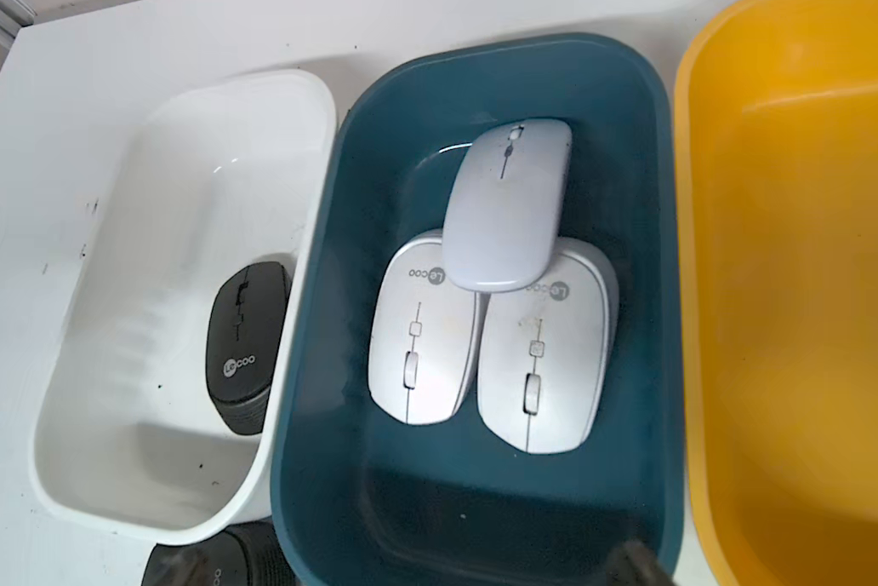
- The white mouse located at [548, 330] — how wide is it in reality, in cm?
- About 6 centimetres
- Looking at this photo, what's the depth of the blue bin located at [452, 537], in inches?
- About 11 inches
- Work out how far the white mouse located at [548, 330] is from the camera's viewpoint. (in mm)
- About 262 millimetres
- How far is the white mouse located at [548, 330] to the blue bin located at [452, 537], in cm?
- About 10 centimetres
